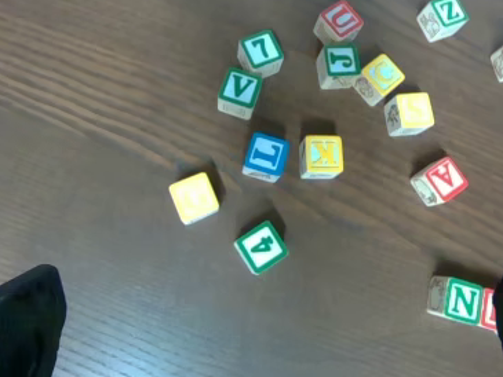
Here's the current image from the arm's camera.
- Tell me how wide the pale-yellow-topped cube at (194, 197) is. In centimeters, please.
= 3.0
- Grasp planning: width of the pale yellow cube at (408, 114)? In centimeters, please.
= 4.0
